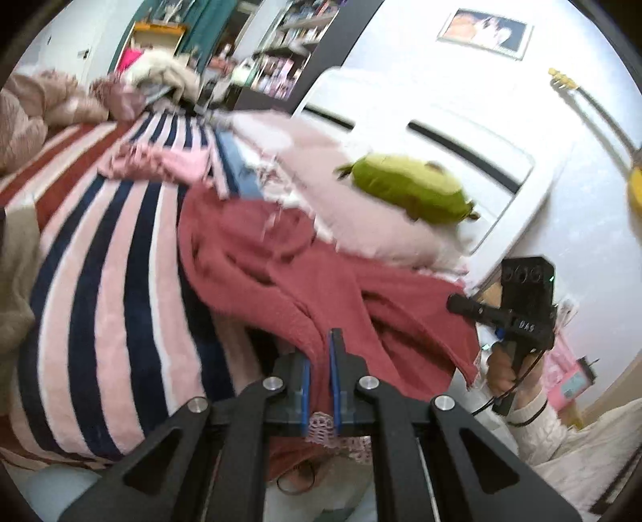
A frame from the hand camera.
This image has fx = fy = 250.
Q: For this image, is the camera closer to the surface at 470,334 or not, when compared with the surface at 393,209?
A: Yes.
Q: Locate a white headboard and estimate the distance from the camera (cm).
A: 474,160, 67.8 cm
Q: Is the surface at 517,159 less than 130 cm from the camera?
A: Yes.
